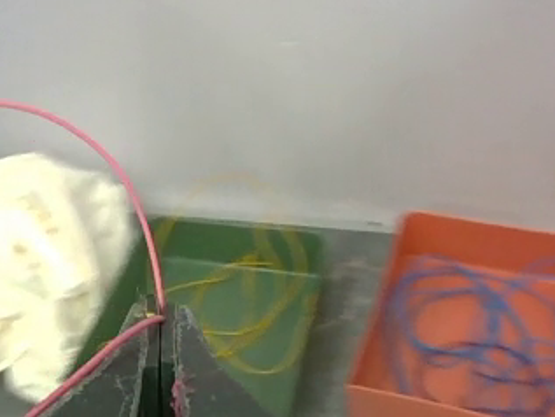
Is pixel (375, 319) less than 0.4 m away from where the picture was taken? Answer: Nope
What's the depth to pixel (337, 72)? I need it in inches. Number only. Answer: 24.6
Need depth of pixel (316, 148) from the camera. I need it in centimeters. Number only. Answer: 69.1
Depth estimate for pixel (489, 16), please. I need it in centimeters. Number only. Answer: 56.3
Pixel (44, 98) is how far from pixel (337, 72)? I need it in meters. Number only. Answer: 0.319
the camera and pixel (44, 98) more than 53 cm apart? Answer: Yep
